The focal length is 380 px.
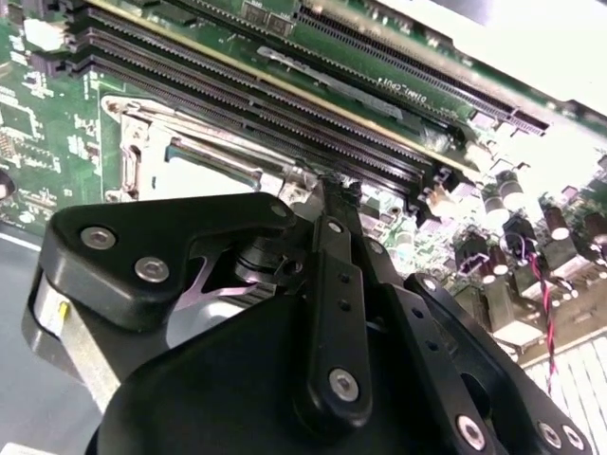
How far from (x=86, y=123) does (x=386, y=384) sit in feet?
0.523

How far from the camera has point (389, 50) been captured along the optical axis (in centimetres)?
11.1

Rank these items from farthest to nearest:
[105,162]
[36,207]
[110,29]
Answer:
[36,207] > [105,162] > [110,29]

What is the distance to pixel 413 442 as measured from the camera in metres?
0.066

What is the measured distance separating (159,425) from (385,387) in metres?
0.044

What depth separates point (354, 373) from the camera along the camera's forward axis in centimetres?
6.5

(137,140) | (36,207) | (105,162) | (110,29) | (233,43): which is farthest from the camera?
(36,207)

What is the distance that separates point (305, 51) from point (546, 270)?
134 millimetres

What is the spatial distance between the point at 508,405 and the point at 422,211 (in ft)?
0.248

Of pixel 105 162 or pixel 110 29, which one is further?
pixel 105 162

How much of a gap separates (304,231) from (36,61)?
0.106 meters

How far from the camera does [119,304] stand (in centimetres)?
6.7

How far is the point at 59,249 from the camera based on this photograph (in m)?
0.067

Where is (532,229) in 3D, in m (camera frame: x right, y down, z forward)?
(0.095, 0.002, 0.154)

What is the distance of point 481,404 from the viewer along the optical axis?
0.090 metres

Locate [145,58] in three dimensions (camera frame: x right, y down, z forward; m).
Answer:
(-0.055, -0.059, 0.132)

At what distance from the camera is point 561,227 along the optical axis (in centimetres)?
14.4

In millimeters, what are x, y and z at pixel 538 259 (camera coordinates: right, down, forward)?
(105, 15, 166)

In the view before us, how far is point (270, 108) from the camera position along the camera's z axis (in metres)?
0.138

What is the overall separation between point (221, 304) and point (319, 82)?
170 mm

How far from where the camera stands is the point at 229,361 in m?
0.065

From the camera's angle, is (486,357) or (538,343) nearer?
(486,357)

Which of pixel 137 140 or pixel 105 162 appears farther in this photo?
pixel 105 162
